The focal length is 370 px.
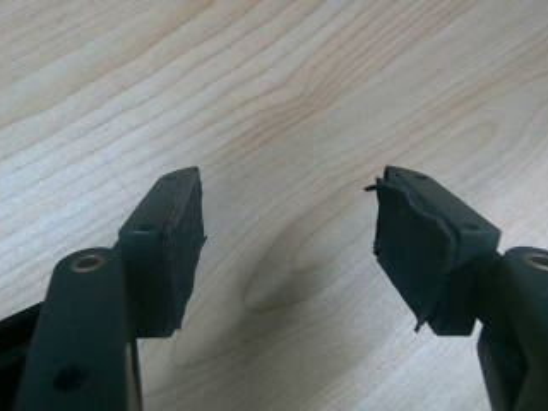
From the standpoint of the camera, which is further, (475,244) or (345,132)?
(345,132)

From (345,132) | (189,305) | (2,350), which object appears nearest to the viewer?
(2,350)

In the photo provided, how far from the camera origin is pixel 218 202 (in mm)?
139

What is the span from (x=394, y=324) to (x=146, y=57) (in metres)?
0.145

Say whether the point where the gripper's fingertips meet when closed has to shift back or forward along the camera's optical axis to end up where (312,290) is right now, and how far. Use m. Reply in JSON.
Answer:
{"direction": "forward", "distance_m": 0.024}

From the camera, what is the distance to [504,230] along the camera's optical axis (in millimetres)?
142

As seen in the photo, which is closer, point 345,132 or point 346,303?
point 346,303

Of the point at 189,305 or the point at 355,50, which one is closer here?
the point at 189,305

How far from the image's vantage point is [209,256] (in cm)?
13.3

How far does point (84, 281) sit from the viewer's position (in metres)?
0.066

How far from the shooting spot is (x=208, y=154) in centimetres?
14.5

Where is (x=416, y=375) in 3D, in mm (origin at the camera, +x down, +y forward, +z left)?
(57, 125, -48)

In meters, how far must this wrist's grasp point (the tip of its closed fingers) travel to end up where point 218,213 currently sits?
0.039

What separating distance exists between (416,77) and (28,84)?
164 mm

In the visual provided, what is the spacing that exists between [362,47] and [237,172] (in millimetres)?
81

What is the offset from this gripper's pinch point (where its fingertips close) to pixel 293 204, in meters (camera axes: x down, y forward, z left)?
(0.004, 0.033, -0.005)

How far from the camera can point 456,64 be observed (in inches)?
6.48

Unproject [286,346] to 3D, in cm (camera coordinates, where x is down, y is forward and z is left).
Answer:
(4.8, 12.5, -0.4)

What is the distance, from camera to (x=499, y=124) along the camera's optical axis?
156mm

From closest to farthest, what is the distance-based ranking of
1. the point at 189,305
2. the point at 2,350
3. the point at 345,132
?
1. the point at 2,350
2. the point at 189,305
3. the point at 345,132

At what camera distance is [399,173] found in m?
0.098

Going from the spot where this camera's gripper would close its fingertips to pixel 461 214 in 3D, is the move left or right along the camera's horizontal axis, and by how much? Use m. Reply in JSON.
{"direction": "right", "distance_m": 0.037}

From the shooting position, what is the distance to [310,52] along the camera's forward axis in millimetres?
162

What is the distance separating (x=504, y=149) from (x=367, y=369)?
0.104 metres

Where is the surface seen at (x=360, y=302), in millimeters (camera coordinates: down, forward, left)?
(34, 131, -30)

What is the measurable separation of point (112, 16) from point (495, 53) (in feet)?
0.565
